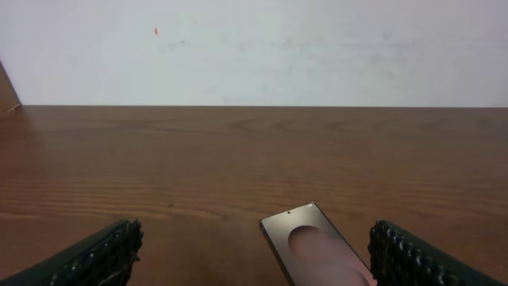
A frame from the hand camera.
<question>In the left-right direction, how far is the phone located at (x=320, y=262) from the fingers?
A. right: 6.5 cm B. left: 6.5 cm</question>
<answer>A</answer>
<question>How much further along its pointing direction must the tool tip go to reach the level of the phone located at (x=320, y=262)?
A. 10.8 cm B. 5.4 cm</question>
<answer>A</answer>
